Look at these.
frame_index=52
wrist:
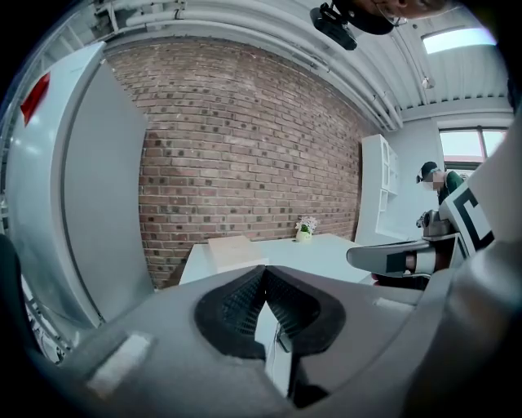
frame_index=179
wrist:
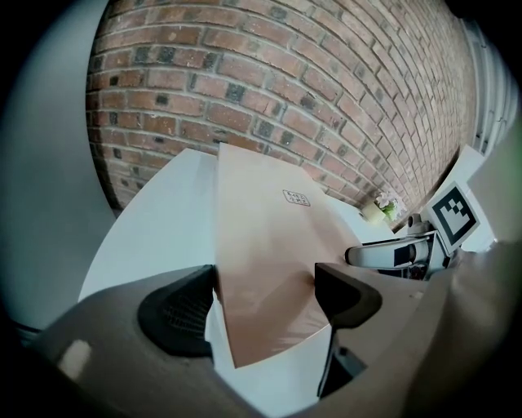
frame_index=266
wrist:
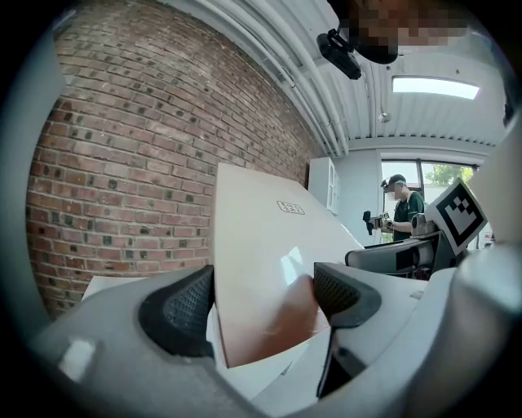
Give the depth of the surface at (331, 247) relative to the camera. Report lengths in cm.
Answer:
13
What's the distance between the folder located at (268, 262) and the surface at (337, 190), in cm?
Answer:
221
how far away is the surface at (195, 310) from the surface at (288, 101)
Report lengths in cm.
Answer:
177
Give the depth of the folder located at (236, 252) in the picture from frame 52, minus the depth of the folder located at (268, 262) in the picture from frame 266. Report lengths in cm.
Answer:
48
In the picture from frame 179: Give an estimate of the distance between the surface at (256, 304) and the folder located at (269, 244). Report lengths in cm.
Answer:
5
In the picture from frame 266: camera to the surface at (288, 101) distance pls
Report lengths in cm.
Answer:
118
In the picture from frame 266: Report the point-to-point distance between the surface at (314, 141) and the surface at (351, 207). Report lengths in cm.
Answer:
139
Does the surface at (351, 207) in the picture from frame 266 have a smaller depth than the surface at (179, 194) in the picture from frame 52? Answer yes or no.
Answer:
no
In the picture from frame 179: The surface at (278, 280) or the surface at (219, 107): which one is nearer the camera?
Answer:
surface at (278, 280)
